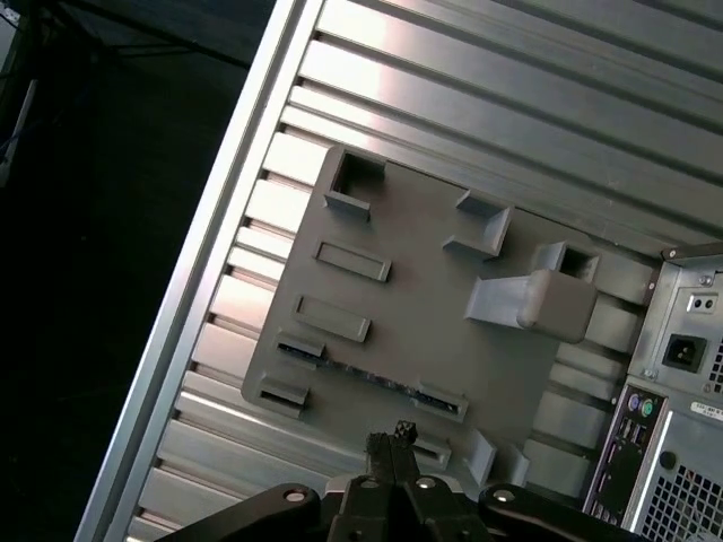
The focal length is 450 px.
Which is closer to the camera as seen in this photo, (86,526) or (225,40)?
(86,526)

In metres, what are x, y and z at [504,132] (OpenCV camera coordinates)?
(0.114, -0.114, 0.352)

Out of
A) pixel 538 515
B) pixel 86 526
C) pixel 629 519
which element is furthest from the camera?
pixel 86 526

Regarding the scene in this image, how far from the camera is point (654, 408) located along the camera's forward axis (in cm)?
29.7

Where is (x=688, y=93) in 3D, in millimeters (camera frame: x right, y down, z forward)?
(263, -147, 354)

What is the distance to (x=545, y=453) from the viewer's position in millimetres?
344

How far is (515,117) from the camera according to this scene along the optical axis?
1.157 ft

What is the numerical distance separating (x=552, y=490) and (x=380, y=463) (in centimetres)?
27.4

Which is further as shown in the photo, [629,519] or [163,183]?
[163,183]

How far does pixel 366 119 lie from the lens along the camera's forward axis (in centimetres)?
35.3

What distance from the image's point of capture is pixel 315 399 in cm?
33.9

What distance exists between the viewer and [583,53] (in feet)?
1.16

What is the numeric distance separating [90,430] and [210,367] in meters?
1.06

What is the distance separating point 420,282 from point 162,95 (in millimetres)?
1150

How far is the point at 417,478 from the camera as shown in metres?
0.12

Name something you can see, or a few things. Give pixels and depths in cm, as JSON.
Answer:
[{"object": "grey holder plate", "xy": [418, 305], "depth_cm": 34.0}]

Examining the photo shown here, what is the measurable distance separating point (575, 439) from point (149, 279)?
3.643 ft

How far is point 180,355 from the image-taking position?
34.6cm
